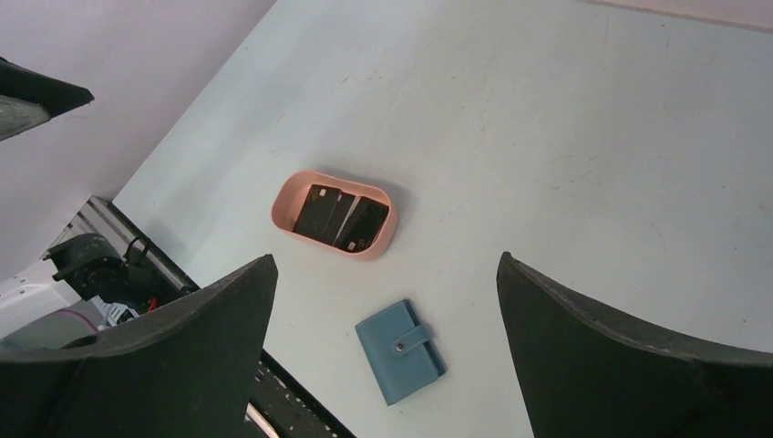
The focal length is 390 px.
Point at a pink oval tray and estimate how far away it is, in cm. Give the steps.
Location: (283, 208)
Endpoints: (323, 247), (347, 180)
Apparent size = √((347 − 323)² + (247 − 180)²) = 71 px
Physical size ≈ 10.8 cm
Distance = focal length × physical size / apparent size = 390 × 10.8 / 71 = 59.3 cm
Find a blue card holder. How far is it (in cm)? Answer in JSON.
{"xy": [398, 349], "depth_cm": 47.2}
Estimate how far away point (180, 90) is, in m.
0.860
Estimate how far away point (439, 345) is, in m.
0.478
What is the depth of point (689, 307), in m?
0.411
